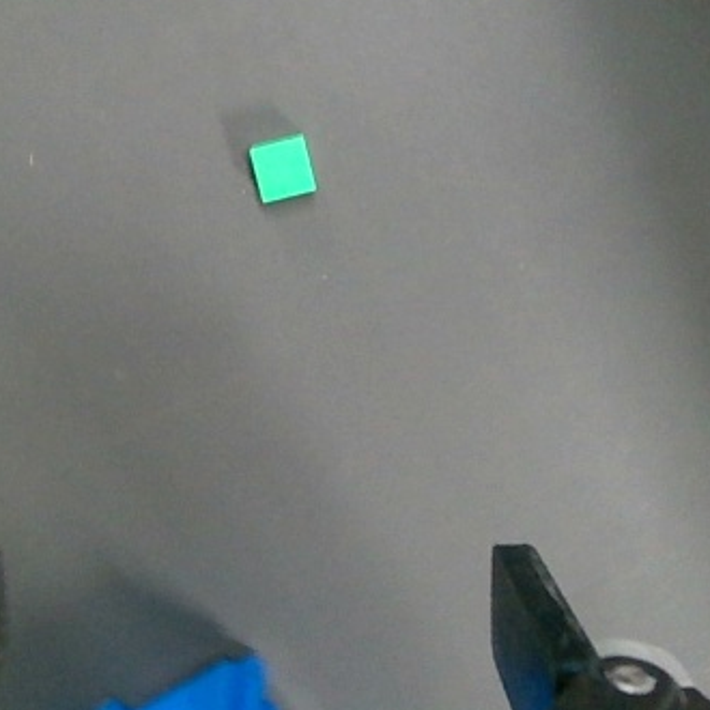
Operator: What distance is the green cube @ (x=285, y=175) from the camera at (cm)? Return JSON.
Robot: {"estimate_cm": 52.7}
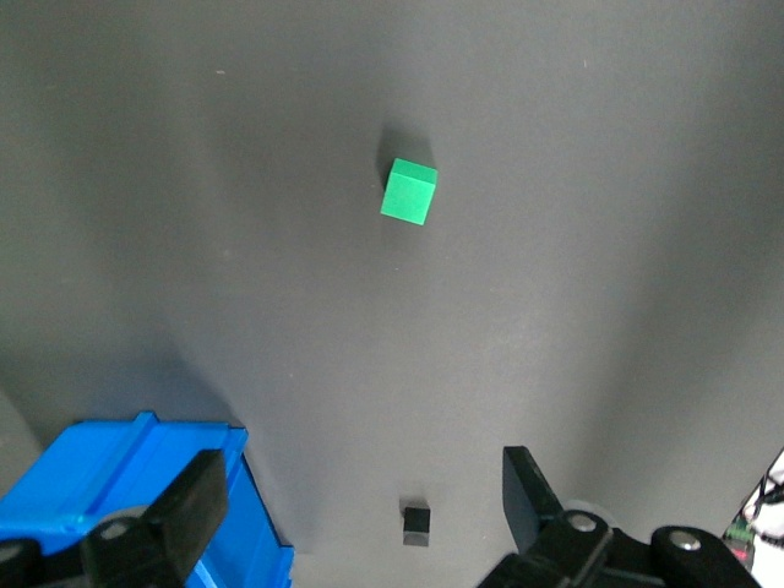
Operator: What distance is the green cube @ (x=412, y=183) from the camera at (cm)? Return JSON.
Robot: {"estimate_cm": 35.6}
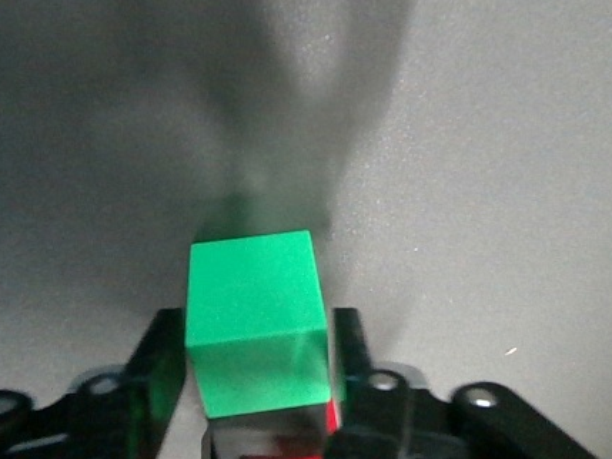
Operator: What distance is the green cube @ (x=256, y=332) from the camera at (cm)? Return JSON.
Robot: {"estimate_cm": 13.1}
